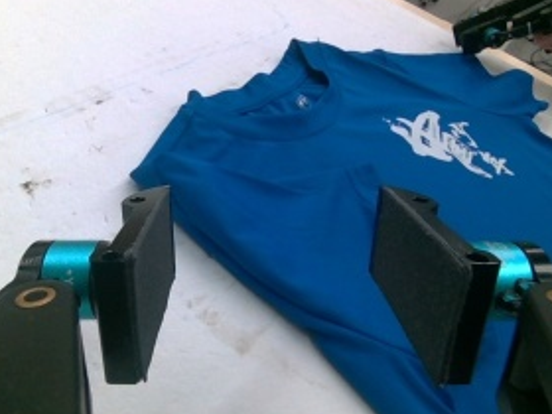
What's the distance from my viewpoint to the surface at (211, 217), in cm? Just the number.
18.1
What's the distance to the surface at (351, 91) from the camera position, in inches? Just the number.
13.0
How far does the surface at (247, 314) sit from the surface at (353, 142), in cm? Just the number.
15.2
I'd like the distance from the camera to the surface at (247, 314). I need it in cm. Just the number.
17.7
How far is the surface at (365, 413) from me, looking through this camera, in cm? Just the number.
16.4
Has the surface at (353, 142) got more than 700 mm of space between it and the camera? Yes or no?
No.
